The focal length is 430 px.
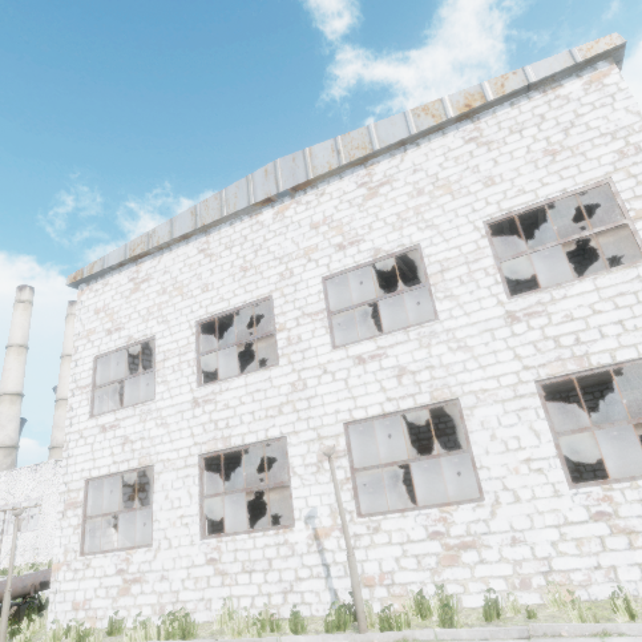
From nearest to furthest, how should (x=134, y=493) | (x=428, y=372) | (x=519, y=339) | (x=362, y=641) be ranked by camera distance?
(x=362, y=641) → (x=519, y=339) → (x=428, y=372) → (x=134, y=493)

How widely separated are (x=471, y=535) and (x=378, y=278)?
13537 millimetres

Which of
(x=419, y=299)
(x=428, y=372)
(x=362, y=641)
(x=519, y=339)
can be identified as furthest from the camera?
(x=419, y=299)

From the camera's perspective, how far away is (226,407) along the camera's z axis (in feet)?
40.3

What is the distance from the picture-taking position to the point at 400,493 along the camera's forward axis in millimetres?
18444

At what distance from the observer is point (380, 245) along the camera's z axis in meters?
11.3

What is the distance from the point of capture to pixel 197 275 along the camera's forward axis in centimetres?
1415

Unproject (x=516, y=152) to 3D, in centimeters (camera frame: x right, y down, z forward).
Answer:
(490, -424, 1011)

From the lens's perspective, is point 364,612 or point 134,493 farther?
point 134,493

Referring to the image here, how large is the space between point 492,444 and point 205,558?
25.6ft

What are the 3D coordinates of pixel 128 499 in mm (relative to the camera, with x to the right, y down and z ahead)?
(-6862, 6350, 16201)

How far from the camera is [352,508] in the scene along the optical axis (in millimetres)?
9911

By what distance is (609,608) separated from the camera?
703 cm

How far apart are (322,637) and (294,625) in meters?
1.00

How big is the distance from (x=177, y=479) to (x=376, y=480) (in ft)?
31.7

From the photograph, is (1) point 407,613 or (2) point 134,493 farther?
(2) point 134,493

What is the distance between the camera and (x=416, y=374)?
9.95 m

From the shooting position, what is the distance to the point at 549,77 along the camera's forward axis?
9.96 meters

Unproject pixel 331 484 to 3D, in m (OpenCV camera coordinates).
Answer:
(0.29, 3.84, 10.29)

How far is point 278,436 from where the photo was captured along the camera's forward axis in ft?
37.0

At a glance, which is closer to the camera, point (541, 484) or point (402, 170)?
point (541, 484)

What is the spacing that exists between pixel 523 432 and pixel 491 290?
3.17m

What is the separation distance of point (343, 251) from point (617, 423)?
746 centimetres
